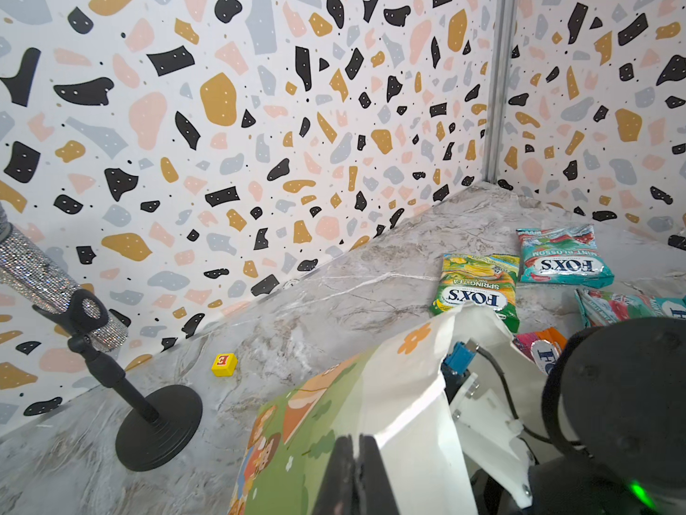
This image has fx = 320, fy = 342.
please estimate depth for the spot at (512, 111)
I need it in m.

Maybe 0.767 m.

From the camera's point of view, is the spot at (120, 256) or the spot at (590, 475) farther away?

The spot at (120, 256) is further away.

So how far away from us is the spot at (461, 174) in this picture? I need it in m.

Somewhere near 0.837 m.

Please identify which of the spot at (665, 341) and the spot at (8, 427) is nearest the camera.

Should be the spot at (665, 341).

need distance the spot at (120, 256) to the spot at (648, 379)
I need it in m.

Estimated: 0.612 m.

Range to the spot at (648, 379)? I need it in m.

The depth is 0.102 m.

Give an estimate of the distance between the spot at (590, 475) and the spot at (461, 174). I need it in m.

Just about 0.778 m.

